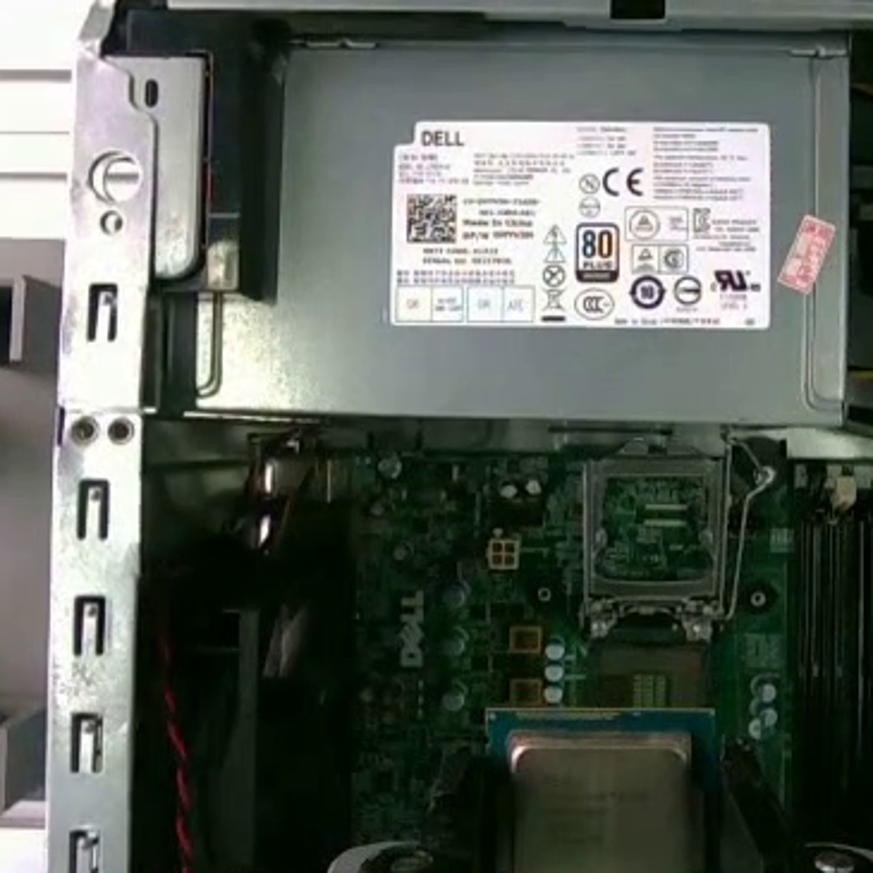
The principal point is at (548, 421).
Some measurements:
If the camera's axes are x right, y down, z forward, what are the coordinates of the metal-framed socket relative to the camera, in cm?
[3.8, 4.0, 33.2]
Where is the grey power supply located with respect to the camera? Answer as x, y, z in cm, with axes x right, y down, z forward.
[0.2, -3.9, 19.4]
Taking the camera as the origin, where is the cpu? Express it as x, y, z in cm along x right, y down, z forward.
[0.8, 6.4, 15.1]
